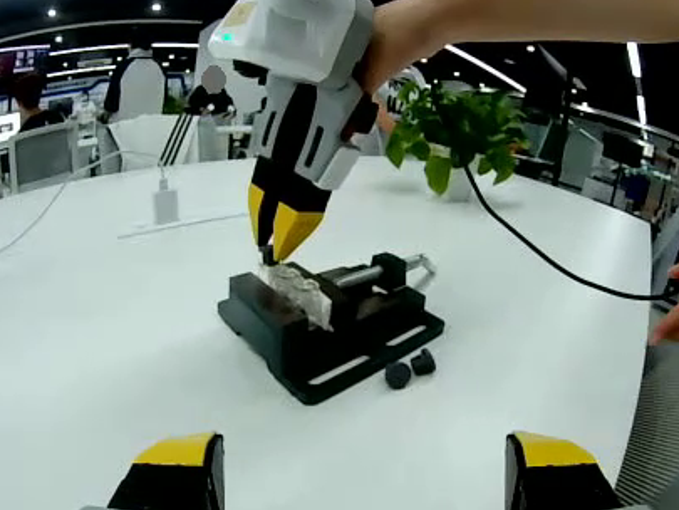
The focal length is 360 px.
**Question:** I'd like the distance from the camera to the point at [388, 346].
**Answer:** 26.3 cm

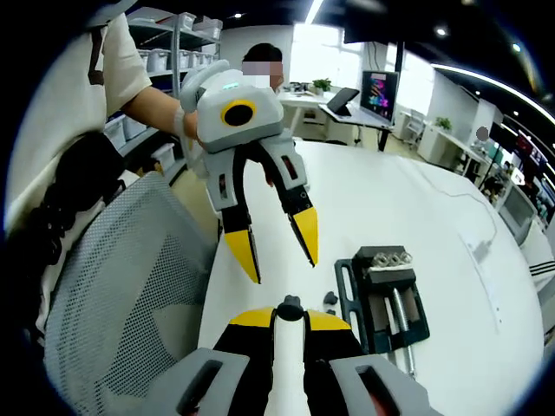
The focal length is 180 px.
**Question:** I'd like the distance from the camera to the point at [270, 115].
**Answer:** 13.4 cm

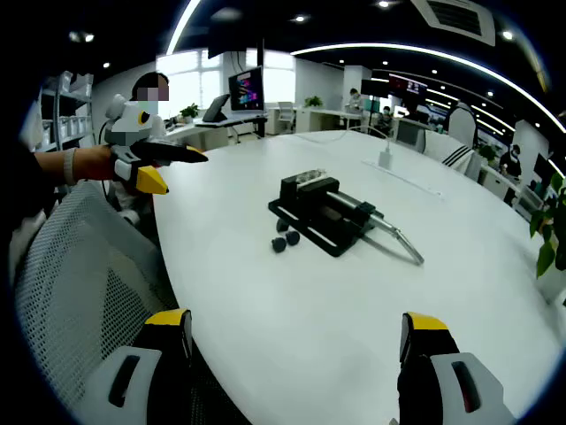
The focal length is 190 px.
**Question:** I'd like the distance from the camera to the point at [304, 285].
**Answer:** 19.5 cm

